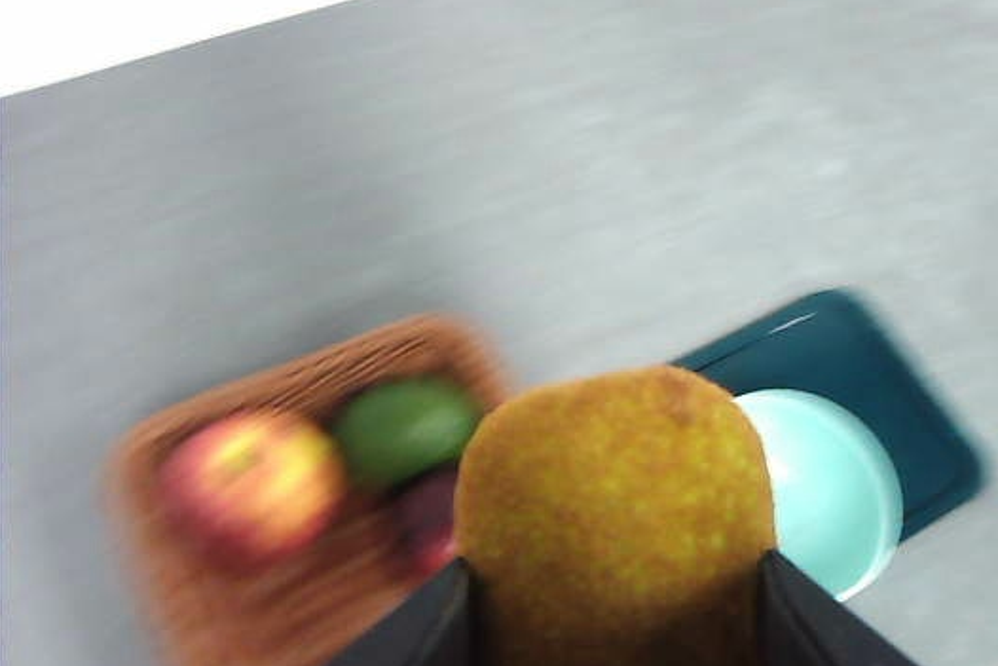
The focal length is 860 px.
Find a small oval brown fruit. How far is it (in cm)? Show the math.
Pixel: (615, 505)
Edge pixels: (477, 596), (754, 596)
Apparent span = 754 - 477 = 277 px
True span ≈ 3.7 cm
Depth = focal length · true span / apparent span = 860 · 3.7 / 277 = 11.5 cm
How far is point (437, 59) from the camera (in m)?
0.638
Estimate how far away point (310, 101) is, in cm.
60.7
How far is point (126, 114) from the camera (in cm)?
58.4
